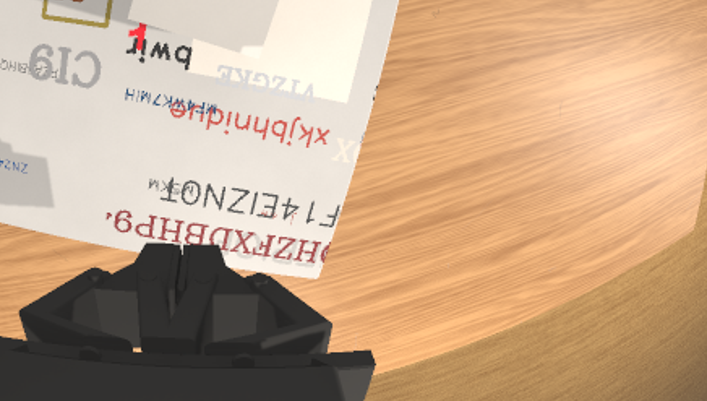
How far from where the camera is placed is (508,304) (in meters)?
0.31

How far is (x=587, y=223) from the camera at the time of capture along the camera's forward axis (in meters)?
0.30

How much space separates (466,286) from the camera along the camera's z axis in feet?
0.94

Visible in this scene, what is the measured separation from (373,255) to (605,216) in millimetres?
178

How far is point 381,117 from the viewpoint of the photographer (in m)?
0.22

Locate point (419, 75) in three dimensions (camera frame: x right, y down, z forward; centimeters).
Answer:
(3.3, -5.8, 21.4)

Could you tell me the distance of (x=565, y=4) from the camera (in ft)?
0.72

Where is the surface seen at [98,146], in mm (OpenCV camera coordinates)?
(-98, -19, 156)

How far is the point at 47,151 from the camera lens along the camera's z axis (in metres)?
0.15

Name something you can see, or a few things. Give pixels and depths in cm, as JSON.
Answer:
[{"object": "book", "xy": [162, 101], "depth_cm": 15.6}]

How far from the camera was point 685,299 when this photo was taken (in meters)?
1.85

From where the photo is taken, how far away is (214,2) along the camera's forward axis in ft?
0.39
